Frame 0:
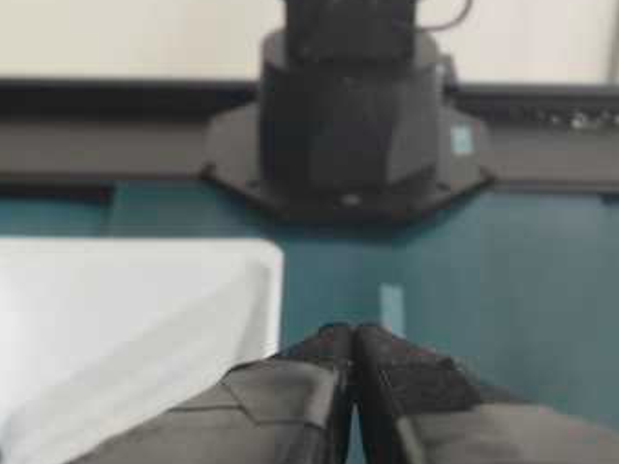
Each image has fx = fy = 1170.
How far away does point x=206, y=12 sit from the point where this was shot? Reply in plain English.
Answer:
The z-distance from the camera to point x=206, y=12 is 143.6cm.
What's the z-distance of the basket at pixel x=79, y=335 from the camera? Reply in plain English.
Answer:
The z-distance from the camera to the basket at pixel x=79, y=335 is 53.9cm.
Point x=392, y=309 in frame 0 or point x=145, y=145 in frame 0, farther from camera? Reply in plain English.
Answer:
Depth comparison of point x=392, y=309 in frame 0 and point x=145, y=145 in frame 0: the farther is point x=145, y=145 in frame 0.
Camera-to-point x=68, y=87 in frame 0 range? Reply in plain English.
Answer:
Seen from the camera, point x=68, y=87 in frame 0 lies at a depth of 90.9cm.
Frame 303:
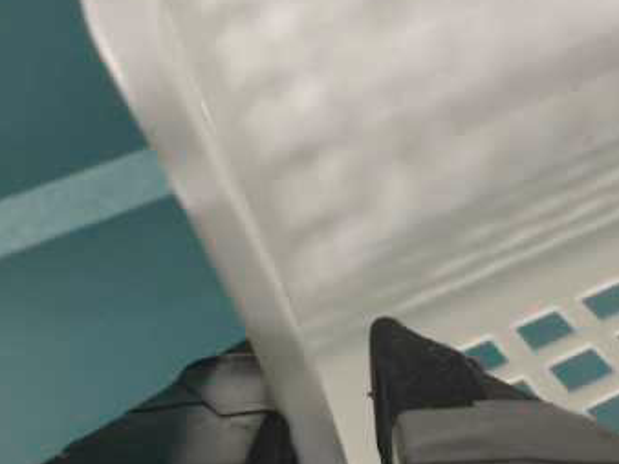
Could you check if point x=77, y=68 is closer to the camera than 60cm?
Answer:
yep
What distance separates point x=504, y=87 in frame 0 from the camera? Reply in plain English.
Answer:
Measured from the camera, point x=504, y=87 in frame 0 is 93.3cm away.
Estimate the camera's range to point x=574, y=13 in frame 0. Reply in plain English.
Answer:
The photo places point x=574, y=13 in frame 0 at a depth of 140.1cm.
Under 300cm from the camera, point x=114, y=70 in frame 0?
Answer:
yep
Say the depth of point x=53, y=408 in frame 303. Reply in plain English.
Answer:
Point x=53, y=408 in frame 303 is at a depth of 28.3cm.
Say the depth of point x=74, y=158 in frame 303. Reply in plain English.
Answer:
Seen from the camera, point x=74, y=158 in frame 303 lies at a depth of 26.1cm.
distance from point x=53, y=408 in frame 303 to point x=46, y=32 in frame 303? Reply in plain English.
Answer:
The distance from point x=53, y=408 in frame 303 to point x=46, y=32 in frame 303 is 9.1cm.
